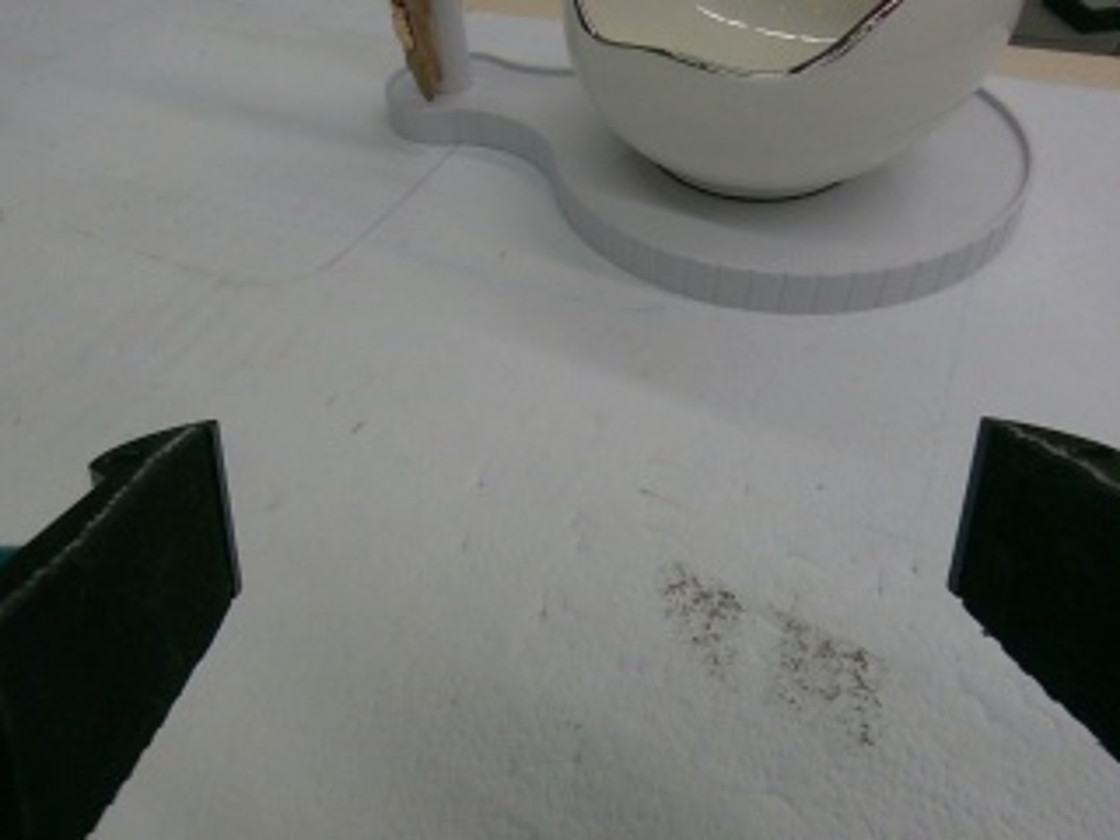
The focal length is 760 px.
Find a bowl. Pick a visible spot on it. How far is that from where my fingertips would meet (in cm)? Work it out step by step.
Where the fingertips would meet: pixel (570, 463), depth ≈ 11.2 cm
Bowl: pixel (771, 96), depth ≈ 20.2 cm
Forward = object depth - fingertip depth = 20.2 - 11.2 = 9.0 cm
Right of the fingertips ≈ 6.1 cm
Down from the fingertips ≈ -9.2 cm
Distance = √(forward² + right² + down²) = √(9.0² + 6.1² + (-9.2)²) = 14.2 cm
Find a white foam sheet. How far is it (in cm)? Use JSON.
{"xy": [551, 446], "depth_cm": 21.2}
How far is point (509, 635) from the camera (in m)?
0.18
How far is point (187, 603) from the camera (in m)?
0.08
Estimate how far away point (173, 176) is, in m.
0.33
